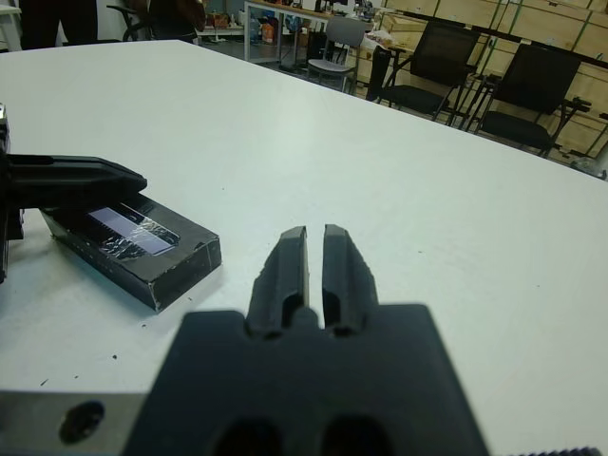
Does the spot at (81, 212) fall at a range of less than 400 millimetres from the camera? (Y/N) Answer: Y
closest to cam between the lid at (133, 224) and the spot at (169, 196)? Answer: the lid at (133, 224)
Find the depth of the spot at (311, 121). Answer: approx. 46.2 centimetres
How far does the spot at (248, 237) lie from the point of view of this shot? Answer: approx. 23.5 centimetres
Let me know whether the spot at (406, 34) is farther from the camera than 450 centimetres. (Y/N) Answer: N
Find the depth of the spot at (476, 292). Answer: approx. 22.7 centimetres
